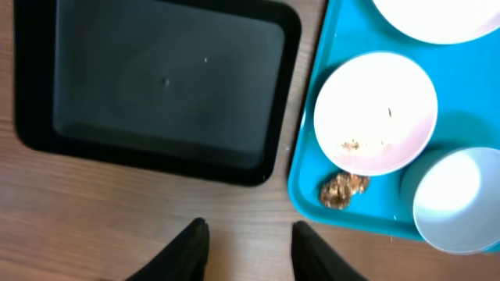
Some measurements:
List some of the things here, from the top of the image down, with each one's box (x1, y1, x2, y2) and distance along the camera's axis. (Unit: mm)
- blue tray: [288, 0, 500, 240], 283 mm
- black tray: [14, 0, 301, 185], 287 mm
- white bowl: [373, 0, 500, 44], 266 mm
- white bowl: [314, 52, 438, 176], 278 mm
- white cup: [400, 148, 500, 254], 308 mm
- brown food piece: [320, 172, 370, 209], 289 mm

